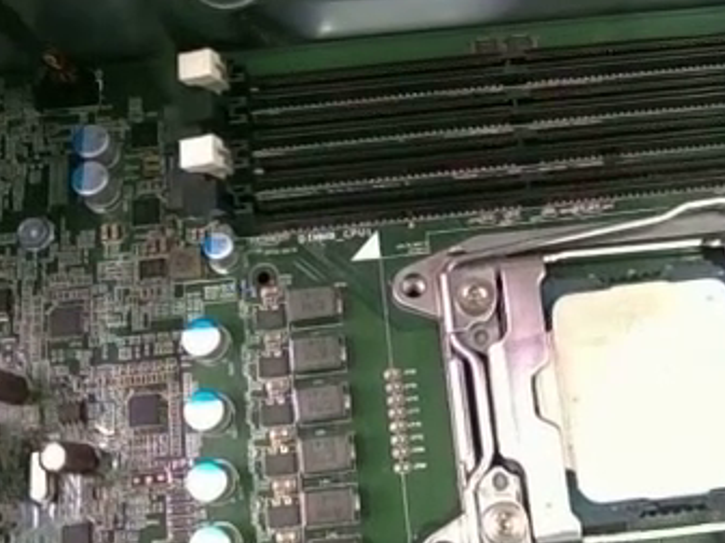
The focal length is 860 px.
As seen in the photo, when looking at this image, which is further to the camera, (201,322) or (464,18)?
(464,18)

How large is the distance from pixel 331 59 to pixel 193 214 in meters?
0.054

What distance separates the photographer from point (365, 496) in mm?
177

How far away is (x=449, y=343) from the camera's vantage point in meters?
0.181

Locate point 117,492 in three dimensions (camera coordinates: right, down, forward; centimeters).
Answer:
(-5.0, 4.6, 18.1)

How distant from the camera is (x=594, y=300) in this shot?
0.580ft

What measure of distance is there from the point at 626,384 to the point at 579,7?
0.301 ft

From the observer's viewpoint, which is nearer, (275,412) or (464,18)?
(275,412)

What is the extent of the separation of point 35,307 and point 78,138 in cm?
3.8

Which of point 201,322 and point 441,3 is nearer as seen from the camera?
point 201,322

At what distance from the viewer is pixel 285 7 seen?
0.198 meters

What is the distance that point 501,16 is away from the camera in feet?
0.669

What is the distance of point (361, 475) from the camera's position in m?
0.179

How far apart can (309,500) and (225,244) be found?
5.6 centimetres

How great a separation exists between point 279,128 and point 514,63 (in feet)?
0.186

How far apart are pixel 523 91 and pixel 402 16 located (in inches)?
1.37

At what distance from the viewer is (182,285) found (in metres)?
0.192

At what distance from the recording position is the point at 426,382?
0.599 ft

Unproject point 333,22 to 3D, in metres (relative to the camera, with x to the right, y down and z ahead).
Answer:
(-0.007, -0.060, 0.205)

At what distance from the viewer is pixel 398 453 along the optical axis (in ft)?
0.587

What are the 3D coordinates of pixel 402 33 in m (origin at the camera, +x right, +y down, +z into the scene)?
(0.010, -0.058, 0.206)
